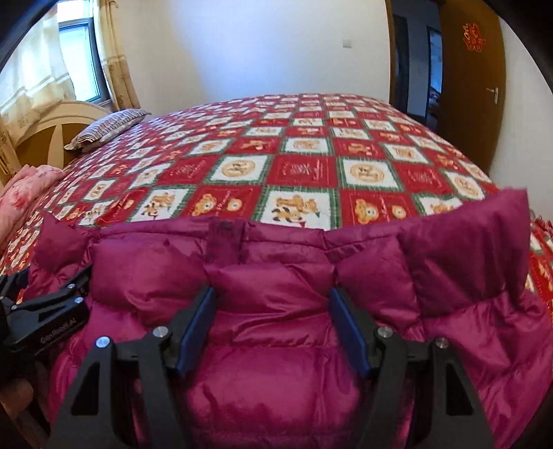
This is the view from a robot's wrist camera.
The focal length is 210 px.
<question>Q: distance between the spot at (127, 270) and the spot at (308, 408)?
A) 5.8 cm
B) 11.1 cm
C) 41.1 cm
D) 21.4 cm</question>
<answer>B</answer>
<question>Q: distance between the spot at (334, 307) and the spot at (304, 193)?
A) 12.3 cm
B) 17.4 cm</question>
<answer>B</answer>
<question>Q: distance between the spot at (277, 349) and the spot at (127, 200)?
A) 136.2 cm
B) 54.2 cm
C) 34.2 cm
D) 85.9 cm</question>
<answer>C</answer>
<question>Please identify which of the spot at (277, 349) and the spot at (308, 408) is nearest the camera.
A) the spot at (308, 408)
B) the spot at (277, 349)</question>
<answer>A</answer>
<question>Work out how far the spot at (334, 307) is from the camera's viewpoint.
A) 9.9 cm
B) 14.8 cm</question>
<answer>A</answer>
<question>whats closer to the camera the spot at (225, 124) or the spot at (304, 193)
A) the spot at (225, 124)
B) the spot at (304, 193)</question>
<answer>B</answer>
<question>Depth-wise, the spot at (127, 270) or the spot at (127, 200): which comes first?
A) the spot at (127, 200)
B) the spot at (127, 270)</question>
<answer>B</answer>
